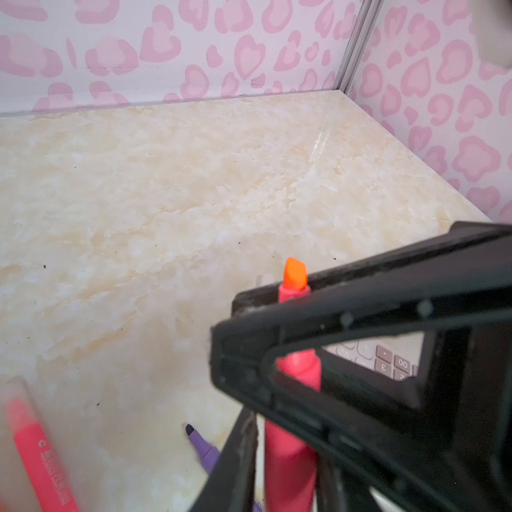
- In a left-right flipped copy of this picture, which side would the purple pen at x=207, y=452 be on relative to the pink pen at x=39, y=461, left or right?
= left
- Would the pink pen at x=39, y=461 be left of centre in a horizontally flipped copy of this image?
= no
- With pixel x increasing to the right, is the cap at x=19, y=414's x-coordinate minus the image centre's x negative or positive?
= negative
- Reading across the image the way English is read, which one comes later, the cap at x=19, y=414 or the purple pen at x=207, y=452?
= the purple pen
